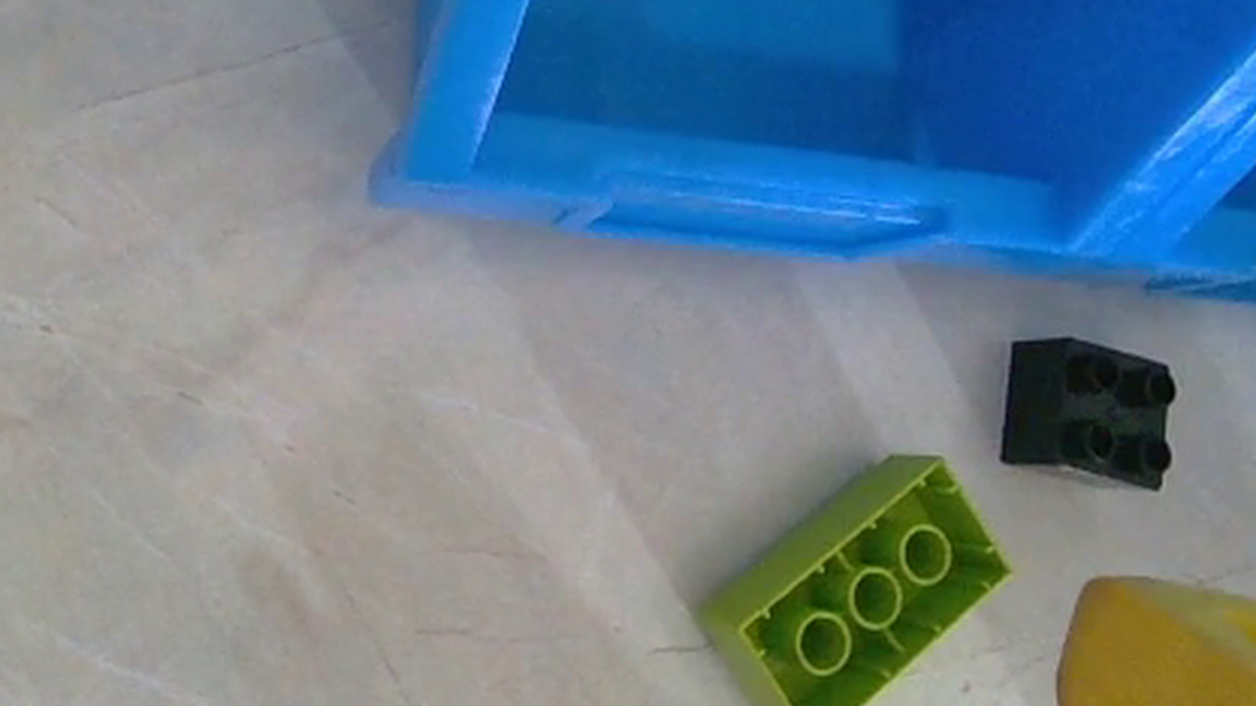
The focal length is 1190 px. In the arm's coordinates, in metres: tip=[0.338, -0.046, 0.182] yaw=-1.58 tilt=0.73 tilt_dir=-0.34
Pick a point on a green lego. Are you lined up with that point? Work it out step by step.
Green lego: pixel (865, 595)
Spot straight below the gripper: (244, 546)
Offset right in the image ~ 0.136 m
Offset up in the image ~ -0.013 m
Image right, in the arm's axes = (cos(yaw), sin(yaw)) = (cos(-1.58), sin(-1.58)) = (-0.009, -1.000)
Image up, in the arm's axes = (-sin(yaw), cos(yaw)) = (1.000, -0.009)
Move = offset right * image right + offset up * image up = 0.136 * (-0.009, -1.000) + (-0.013) * (1.000, -0.009) = (-0.014, -0.136) m
Target = tip + move = (0.338, -0.046) + (-0.014, -0.136) = (0.324, -0.182) m
Distance to move = sqrt((-0.014)**2 + (-0.136)**2) = 0.137 m
Lined up (within 0.02 m)? 0.137 >= 0.02, so no
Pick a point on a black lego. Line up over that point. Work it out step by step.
Black lego: pixel (1091, 408)
Spot straight below the gripper: (244, 546)
Offset right in the image ~ 0.201 m
Offset up in the image ~ 0.028 m
Image right, in the arm's axes = (cos(yaw), sin(yaw)) = (cos(-1.58), sin(-1.58)) = (-0.009, -1.000)
Image up, in the arm's axes = (-sin(yaw), cos(yaw)) = (1.000, -0.009)
Move = offset right * image right + offset up * image up = 0.201 * (-0.009, -1.000) + 0.028 * (1.000, -0.009) = (0.026, -0.201) m
Target = tip + move = (0.338, -0.046) + (0.026, -0.201) = (0.364, -0.247) m
Distance to move = sqrt(0.026**2 + (-0.201)**2) = 0.203 m
Lined up before moving (within 0.02 m)? 0.203 >= 0.02, so no
